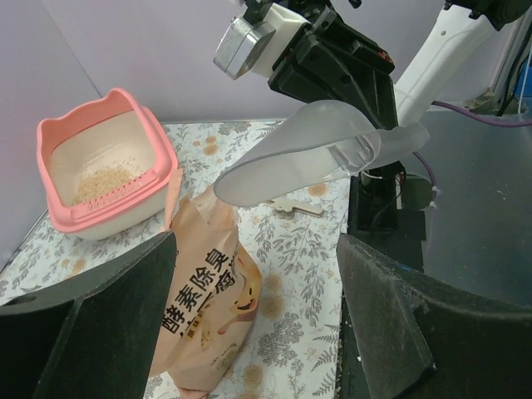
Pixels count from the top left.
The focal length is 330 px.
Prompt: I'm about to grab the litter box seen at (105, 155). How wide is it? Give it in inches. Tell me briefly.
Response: Somewhere near 10.6 inches.

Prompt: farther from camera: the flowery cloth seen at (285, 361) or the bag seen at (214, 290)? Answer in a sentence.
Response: The flowery cloth is deeper.

